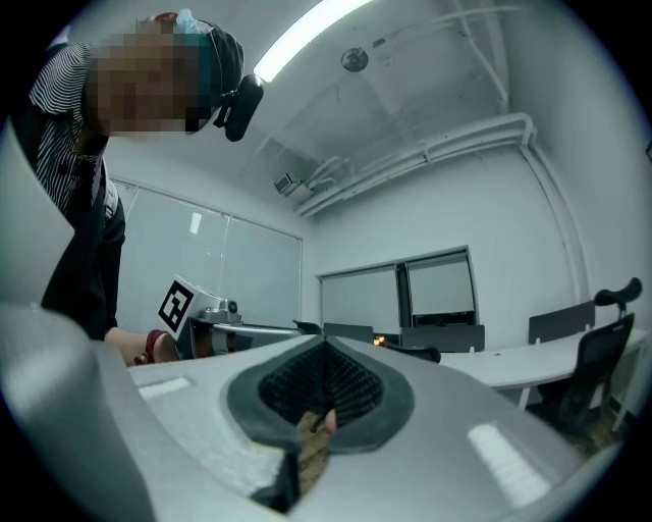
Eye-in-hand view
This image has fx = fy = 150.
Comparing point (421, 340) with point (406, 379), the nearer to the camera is point (406, 379).
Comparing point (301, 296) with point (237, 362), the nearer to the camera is point (237, 362).
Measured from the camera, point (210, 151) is 1.60 meters away.
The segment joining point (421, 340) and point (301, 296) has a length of 1.75 meters.
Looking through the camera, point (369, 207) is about 2.15 meters away.
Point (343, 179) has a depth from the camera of 1.96 meters.
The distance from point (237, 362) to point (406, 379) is 0.09 meters.
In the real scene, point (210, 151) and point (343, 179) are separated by 1.97 meters, point to point.
